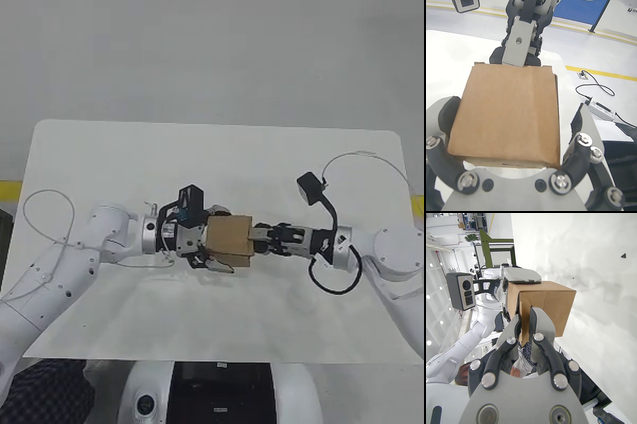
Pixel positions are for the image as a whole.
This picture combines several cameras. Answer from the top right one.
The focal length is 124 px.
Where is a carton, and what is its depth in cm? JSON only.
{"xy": [508, 120], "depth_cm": 9.6}
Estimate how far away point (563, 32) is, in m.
2.490
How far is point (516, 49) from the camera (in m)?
0.124
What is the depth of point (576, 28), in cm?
270.5
